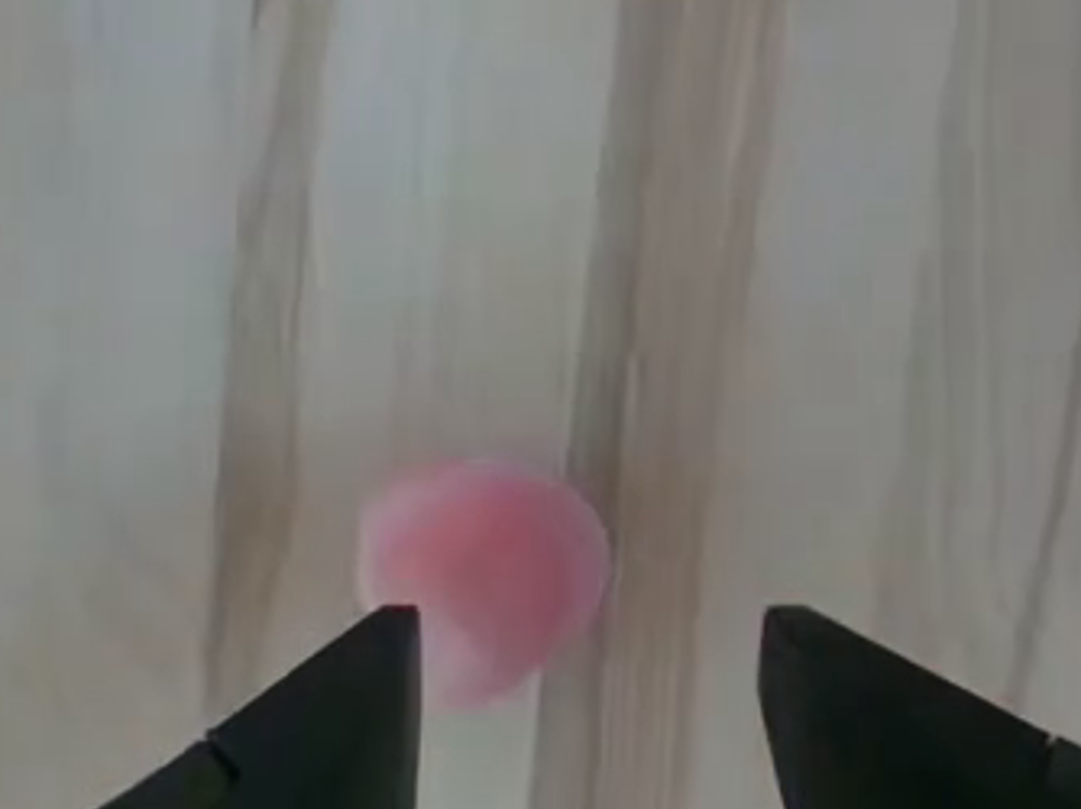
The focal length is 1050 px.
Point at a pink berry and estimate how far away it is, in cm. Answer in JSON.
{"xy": [483, 545], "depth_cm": 14.5}
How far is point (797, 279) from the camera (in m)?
0.145
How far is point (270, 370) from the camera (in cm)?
14.2
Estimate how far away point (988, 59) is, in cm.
14.2
